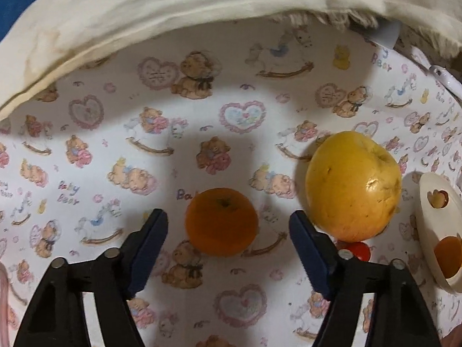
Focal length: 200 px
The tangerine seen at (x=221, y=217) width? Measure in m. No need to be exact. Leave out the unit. 0.05
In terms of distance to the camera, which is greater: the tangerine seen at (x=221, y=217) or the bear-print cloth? bear-print cloth
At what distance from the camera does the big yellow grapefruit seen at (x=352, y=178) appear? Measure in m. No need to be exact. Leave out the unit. 0.12
